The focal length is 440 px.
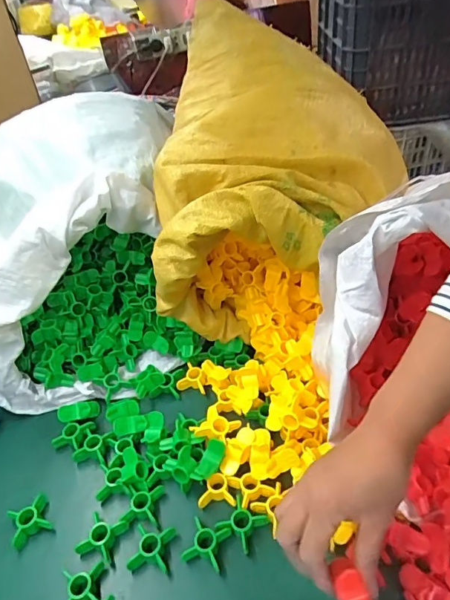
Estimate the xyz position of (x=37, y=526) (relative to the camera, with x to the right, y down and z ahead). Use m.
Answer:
(-0.204, 0.247, 0.490)

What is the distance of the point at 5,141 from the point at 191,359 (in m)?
0.42

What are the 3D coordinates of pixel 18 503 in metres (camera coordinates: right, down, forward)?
(-0.238, 0.233, 0.516)

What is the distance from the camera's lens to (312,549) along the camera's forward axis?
1.124ft

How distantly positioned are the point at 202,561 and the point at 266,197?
1.290ft

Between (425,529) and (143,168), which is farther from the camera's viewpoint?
(143,168)

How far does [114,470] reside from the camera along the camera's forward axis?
0.52 metres

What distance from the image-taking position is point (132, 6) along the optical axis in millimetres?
1508

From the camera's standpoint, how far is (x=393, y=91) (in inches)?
37.34

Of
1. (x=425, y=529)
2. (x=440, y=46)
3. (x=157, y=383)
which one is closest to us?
(x=425, y=529)

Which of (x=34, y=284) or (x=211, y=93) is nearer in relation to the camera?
(x=34, y=284)

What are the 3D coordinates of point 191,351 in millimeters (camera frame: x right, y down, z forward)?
(-47, 72, 622)

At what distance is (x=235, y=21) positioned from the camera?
58.9 cm

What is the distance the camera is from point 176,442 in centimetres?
52.2

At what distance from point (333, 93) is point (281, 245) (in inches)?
10.20

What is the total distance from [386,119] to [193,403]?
79.3 centimetres

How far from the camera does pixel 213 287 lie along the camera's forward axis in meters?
0.61

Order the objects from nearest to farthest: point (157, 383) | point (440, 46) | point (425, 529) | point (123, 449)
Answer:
point (425, 529) → point (123, 449) → point (157, 383) → point (440, 46)

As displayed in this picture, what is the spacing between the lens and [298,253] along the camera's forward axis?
0.52 meters

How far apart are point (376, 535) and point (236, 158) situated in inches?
16.73

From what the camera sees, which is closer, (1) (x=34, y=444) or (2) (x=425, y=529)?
(2) (x=425, y=529)

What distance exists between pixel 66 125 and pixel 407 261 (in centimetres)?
50.5

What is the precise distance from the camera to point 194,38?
0.62 m
